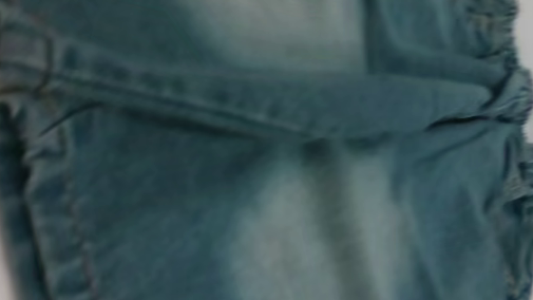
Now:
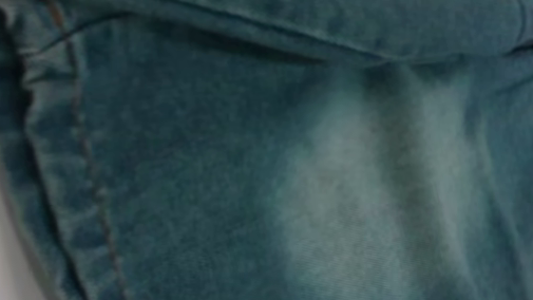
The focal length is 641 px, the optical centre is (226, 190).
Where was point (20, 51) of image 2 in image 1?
[22, 136]
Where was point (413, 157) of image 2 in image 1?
[345, 217]
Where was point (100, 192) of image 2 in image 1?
[84, 247]
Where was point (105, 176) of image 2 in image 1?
[87, 234]
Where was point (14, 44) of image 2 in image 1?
[17, 131]
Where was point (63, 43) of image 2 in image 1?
[56, 129]
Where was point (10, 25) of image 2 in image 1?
[14, 117]
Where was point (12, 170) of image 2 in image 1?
[12, 229]
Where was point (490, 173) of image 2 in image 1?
[415, 231]
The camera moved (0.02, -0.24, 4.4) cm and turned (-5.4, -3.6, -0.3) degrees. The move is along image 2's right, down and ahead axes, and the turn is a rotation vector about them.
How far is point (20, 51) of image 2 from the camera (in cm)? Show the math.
In image 1: (22, 136)
Lens distortion: small
Without the rotation = (22, 136) rotated by (5.4, 3.6, 0.3) degrees = (64, 75)
Shift in x = 64 - 20 = 44 px
Pixels from centre = 64 - 226 = -162 px
Depth = (focal length * move right - pixels from centre * move ahead) / shift = (641 * 0.02 - (-162) * 4.4) / 44 = (12.82 - (-712.8)) / 44 = 725.62 / 44 = 16.5 cm
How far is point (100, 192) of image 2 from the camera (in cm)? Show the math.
In image 1: (84, 247)
Lens distortion: small
Without the rotation = (84, 247) rotated by (5.4, 3.6, 0.3) degrees = (126, 185)
Shift in x = 126 - 100 = 26 px
Pixels from centre = 126 - 226 = -100 px
Depth = (focal length * move right - pixels from centre * move ahead) / shift = (641 * 0.02 - (-100) * 4.4) / 26 = (12.82 - (-440)) / 26 = 452.82 / 26 = 17.4 cm
